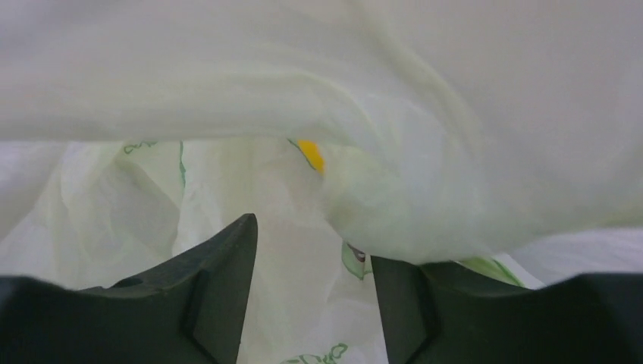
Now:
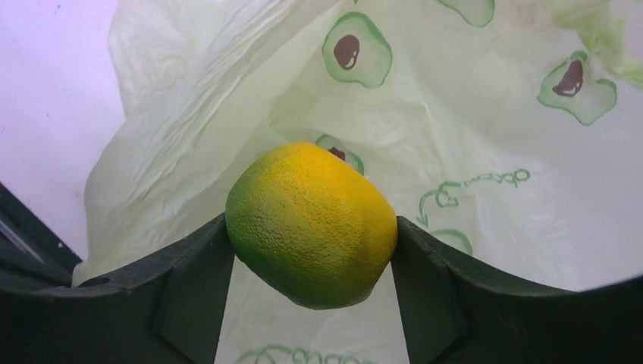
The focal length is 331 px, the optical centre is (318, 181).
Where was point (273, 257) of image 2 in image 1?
moved
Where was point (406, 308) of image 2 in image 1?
on the gripper
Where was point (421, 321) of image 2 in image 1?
on the gripper
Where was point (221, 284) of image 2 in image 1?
on the gripper
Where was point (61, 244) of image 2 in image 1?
hidden
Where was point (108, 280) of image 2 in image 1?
on the gripper
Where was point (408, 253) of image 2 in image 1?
on the gripper
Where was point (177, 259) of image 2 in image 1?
on the gripper
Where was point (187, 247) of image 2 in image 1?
on the gripper
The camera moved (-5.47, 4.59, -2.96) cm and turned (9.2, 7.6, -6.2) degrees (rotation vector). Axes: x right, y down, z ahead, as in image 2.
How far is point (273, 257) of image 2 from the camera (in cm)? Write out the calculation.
Match in image 1: it moved, so can't triangulate
Depth ≈ 11.3 cm
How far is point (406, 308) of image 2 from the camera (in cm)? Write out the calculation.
Match in image 1: it moves with the camera, so can't triangulate
Depth ≈ 12.2 cm
